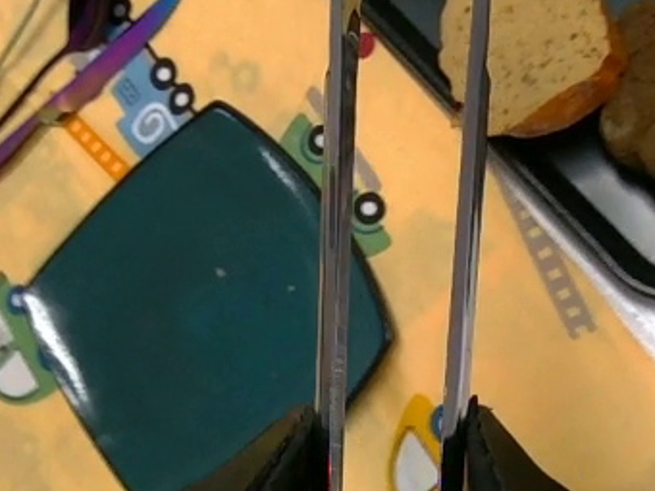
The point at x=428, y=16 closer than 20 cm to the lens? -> No
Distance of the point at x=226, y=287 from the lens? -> Approx. 41.4 cm
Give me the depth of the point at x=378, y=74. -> Approx. 40.9 cm
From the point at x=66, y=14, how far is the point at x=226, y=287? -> Approx. 21.9 cm
